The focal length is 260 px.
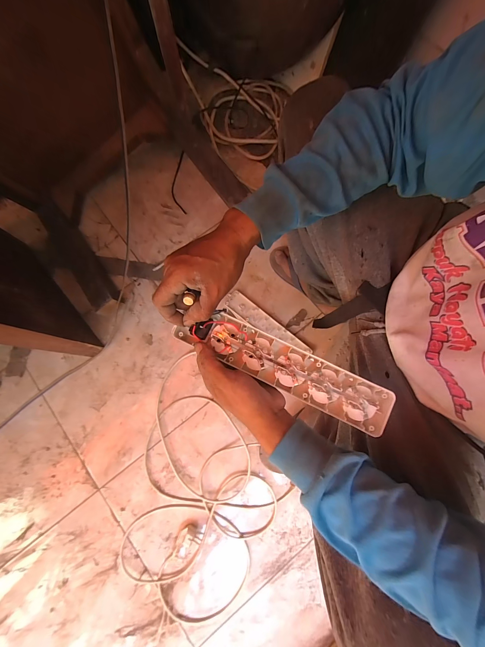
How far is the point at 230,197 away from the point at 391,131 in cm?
42.7

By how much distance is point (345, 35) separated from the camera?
2.242 ft

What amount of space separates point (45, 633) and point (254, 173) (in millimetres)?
1279

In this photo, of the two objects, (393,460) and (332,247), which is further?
(332,247)

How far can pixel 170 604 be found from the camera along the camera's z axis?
1.905 ft

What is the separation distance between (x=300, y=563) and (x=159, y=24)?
132.4cm

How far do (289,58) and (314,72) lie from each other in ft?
0.439

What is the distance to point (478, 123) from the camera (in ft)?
0.729

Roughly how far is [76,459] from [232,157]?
98.2 cm

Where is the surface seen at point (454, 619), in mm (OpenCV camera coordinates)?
(157, 218, 190)

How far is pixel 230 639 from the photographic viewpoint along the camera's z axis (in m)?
0.574

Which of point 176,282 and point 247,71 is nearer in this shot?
point 176,282

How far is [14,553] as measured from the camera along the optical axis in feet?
1.964

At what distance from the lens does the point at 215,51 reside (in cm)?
91.6

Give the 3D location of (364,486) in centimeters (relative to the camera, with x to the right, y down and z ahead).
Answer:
(11.4, 15.2, 24.0)

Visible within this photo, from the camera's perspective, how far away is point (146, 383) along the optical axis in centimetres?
67.7

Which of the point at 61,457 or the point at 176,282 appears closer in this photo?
the point at 176,282

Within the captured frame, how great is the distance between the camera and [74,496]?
2.043ft

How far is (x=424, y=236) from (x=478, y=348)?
0.750 ft

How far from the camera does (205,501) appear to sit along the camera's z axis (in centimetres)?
61.6

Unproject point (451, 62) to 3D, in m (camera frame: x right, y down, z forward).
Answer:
(0.183, -0.227, 0.224)

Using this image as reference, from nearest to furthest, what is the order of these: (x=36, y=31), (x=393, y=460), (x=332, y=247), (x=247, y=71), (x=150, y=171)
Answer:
(x=393, y=460), (x=332, y=247), (x=36, y=31), (x=150, y=171), (x=247, y=71)

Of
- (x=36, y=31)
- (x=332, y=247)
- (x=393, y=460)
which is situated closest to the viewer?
(x=393, y=460)
